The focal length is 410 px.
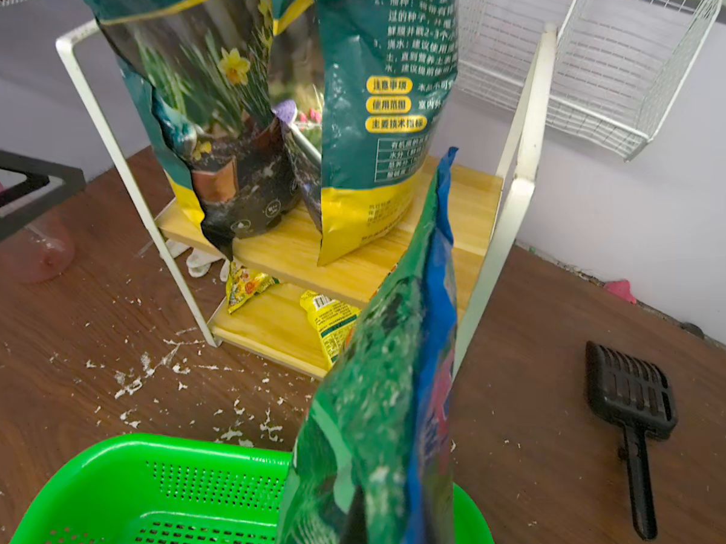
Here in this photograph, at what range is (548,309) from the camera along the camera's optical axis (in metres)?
0.596

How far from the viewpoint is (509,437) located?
0.486 metres

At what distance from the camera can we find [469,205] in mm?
406

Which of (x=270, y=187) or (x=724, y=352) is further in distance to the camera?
(x=724, y=352)

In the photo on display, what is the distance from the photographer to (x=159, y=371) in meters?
0.510

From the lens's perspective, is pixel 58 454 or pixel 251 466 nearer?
pixel 251 466

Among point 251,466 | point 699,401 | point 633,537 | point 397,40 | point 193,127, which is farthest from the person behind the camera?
point 699,401

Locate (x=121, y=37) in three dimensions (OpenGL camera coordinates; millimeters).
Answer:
(-120, 110, -207)

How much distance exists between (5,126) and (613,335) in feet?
3.025

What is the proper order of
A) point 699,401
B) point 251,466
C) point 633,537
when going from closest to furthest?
point 251,466 → point 633,537 → point 699,401

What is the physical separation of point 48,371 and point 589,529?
24.99 inches

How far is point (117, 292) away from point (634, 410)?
0.674 m

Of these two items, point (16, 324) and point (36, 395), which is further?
point (16, 324)

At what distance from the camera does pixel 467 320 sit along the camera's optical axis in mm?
292

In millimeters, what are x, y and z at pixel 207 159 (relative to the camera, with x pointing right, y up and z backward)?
(-101, 70, -272)

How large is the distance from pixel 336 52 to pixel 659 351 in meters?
0.593

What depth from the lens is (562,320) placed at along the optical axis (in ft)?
1.922

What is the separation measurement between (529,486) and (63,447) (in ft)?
1.669

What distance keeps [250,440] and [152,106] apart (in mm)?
350

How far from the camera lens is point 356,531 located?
0.067m

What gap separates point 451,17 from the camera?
22.4 cm

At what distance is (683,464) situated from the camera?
1.566ft

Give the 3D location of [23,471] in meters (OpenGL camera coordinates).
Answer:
(-0.346, -0.190, -0.444)
